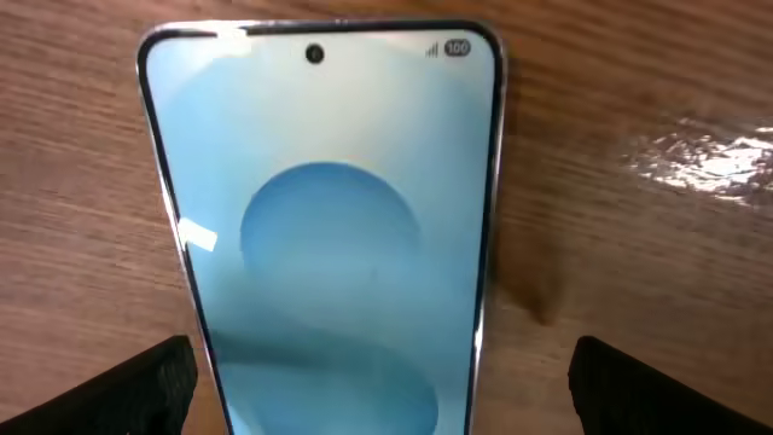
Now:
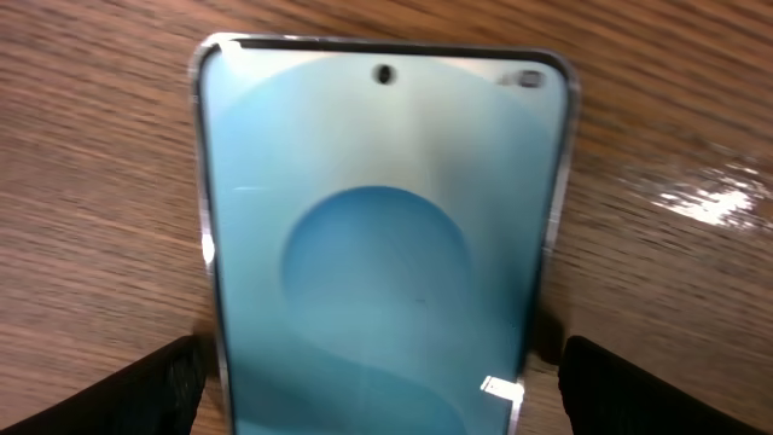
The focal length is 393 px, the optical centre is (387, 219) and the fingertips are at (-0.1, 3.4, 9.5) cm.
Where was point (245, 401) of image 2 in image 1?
[226, 365]
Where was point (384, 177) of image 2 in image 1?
[326, 152]
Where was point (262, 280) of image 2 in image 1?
[225, 255]
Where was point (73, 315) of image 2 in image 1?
[68, 295]
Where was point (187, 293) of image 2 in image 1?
[166, 270]
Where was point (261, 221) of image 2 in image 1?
[216, 201]
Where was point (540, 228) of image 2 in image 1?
[486, 194]
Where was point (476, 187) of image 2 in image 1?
[414, 157]
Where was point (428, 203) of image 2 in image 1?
[371, 175]
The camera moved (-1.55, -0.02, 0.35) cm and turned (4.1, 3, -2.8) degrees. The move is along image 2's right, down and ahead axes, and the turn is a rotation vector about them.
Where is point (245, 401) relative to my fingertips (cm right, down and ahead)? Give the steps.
Same point in image 1: (226, 365)
Lens distortion: small
Without the rotation = (226, 365) rotated by (-4.1, -3, 2.8) degrees = (188, 393)
Parallax in x = 188 - 245 = -57 px
Pixels from centre = 188 - 387 = -199 px
Depth = (focal length * move right - pixels from centre * move ahead) / parallax = (393 * (-1.55) - (-199) * 0.35) / (-57) = (-609.15 - (-69.65)) / (-57) = -539.5 / (-57) = 9.5 cm
Right of the camera = (x - centre x) * depth / focal length = (245 - 387) * 9.5 / 393 = -3.4 cm
Down from the camera = (y - centre y) * depth / focal length = (401 - 219) * 9.5 / 393 = 4.4 cm
From the fingertips = (right, down, depth) - fingertips = (-3.4, 4.4, 9.5) - (-0.1, 3.4, 9.5) = (-3.3, 1.0, 0.0) cm
Is that point where the fingertips would close? maybe
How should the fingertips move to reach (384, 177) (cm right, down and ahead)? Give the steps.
Same point in image 1: (326, 152)
Lens distortion: small
Without the rotation = (326, 152) rotated by (-4.1, -3, 2.8) degrees = (308, 177)
Parallax in x = 308 - 384 = -76 px
Pixels from centre = 308 - 387 = -79 px
Depth = (focal length * move right - pixels from centre * move ahead) / parallax = (393 * (-1.55) - (-79) * 0.35) / (-76) = (-609.15 - (-27.65)) / (-76) = -581.5 / (-76) = 7.7 cm
Right of the camera = (x - centre x) * depth / focal length = (384 - 387) * 7.7 / 393 = -0.1 cm
Down from the camera = (y - centre y) * depth / focal length = (177 - 219) * 7.7 / 393 = -0.8 cm
From the fingertips = (right, down, depth) - fingertips = (-0.1, -0.8, 7.7) - (-0.1, 3.4, 9.5) = (0.0, -4.2, -1.8) cm
Is that point where the fingertips would close? no
